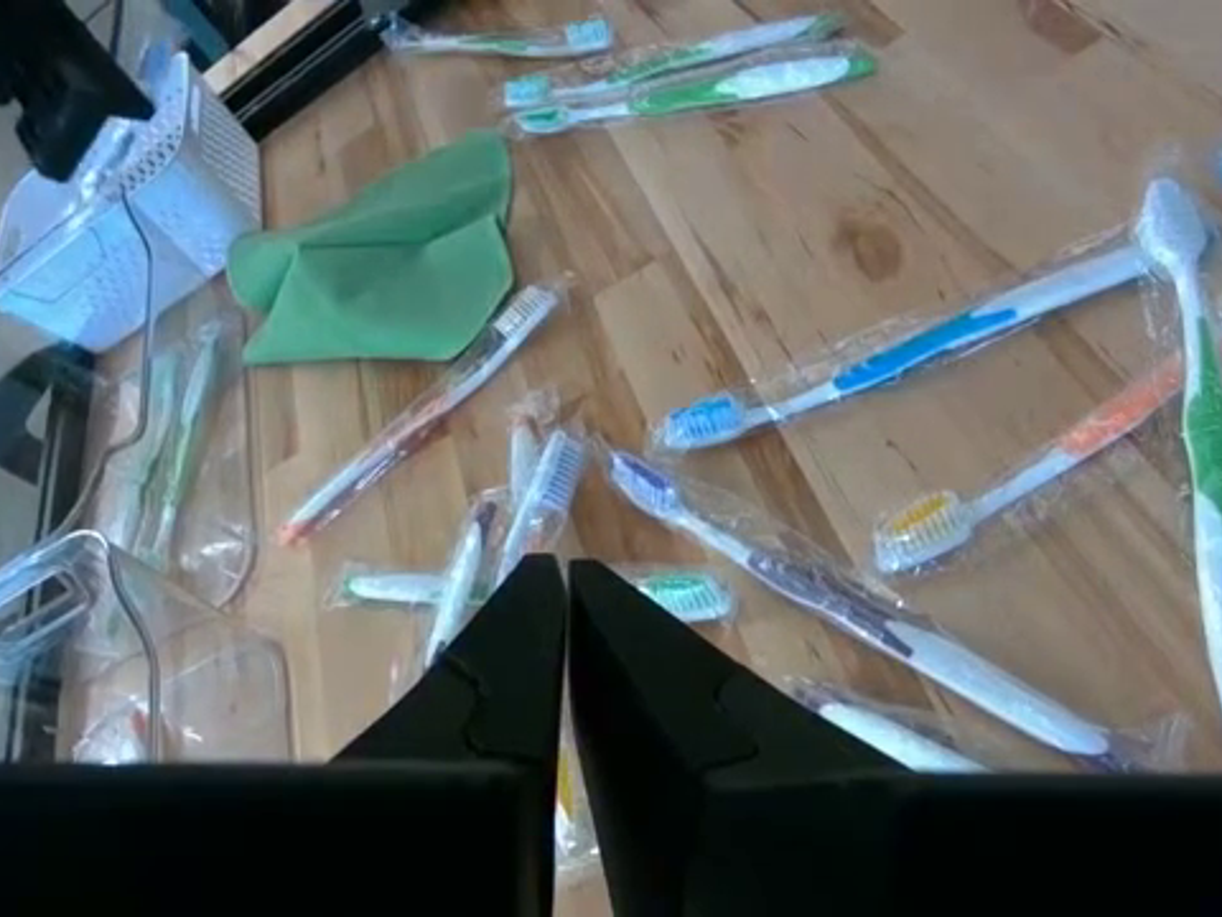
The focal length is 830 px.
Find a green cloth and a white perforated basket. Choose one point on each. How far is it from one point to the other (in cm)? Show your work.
Green cloth: at (380, 281), depth ≈ 44.8 cm
White perforated basket: at (176, 161), depth ≈ 50.9 cm
Gap across the image ≈ 16.2 cm
Depth gap = 50.9 - 44.8 = 6.1 cm
Distance = sqrt(gap across the image^2 + depth gap^2) = sqrt(16.2^2 + 6.1^2) = 17.3 cm
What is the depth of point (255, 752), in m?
0.368
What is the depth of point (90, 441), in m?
0.575
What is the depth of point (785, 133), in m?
0.372
